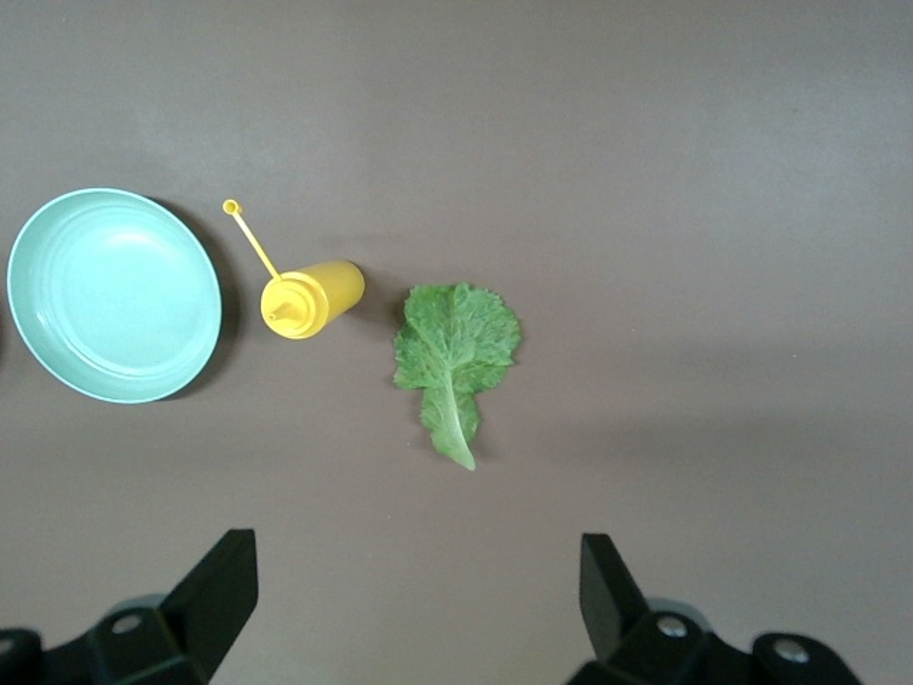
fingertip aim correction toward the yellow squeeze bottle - left: 9.3 centimeters, up: 6.6 centimeters
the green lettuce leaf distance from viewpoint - 50.7 centimeters
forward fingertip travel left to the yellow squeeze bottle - 21.7 centimeters
